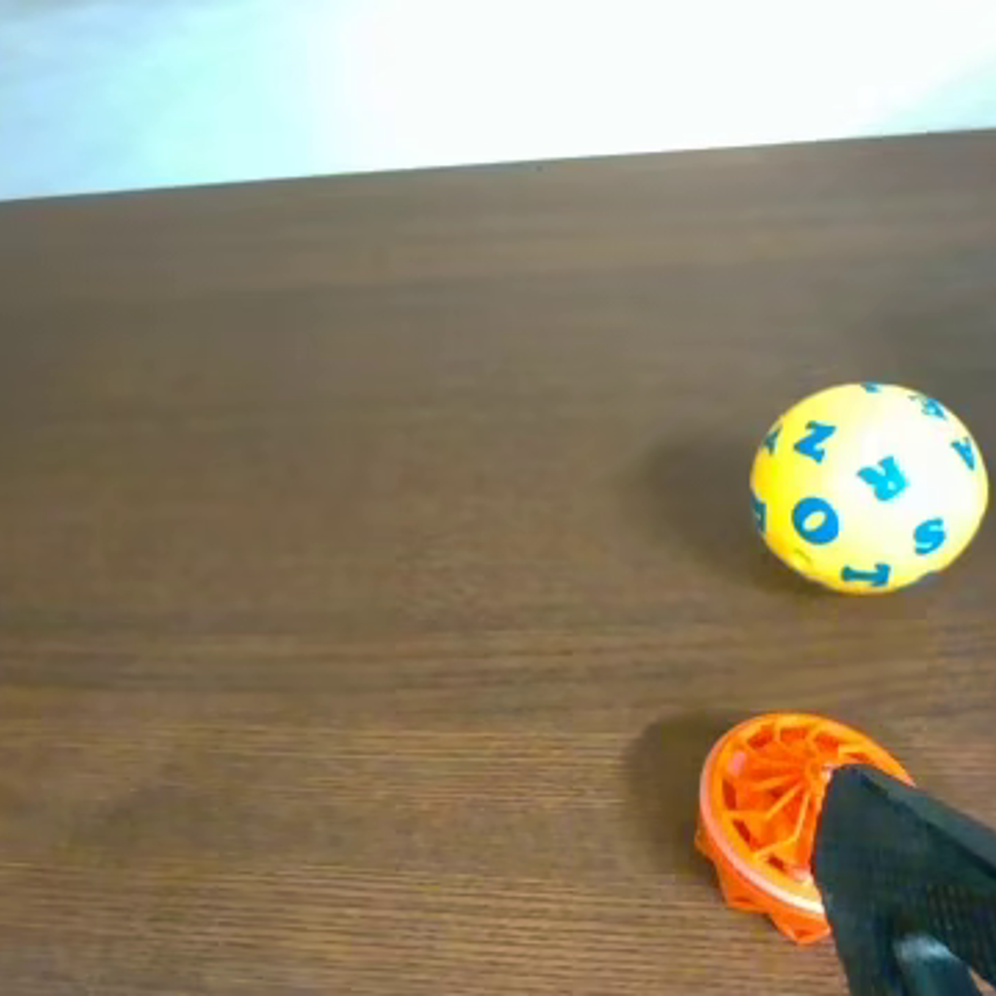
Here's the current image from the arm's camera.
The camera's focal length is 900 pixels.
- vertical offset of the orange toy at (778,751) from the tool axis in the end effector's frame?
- Go 8.5 cm down.
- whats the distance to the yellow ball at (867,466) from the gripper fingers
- 21.1 cm away.
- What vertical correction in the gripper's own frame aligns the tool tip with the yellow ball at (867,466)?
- Shift 3.1 cm down.
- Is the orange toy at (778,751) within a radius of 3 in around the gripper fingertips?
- No
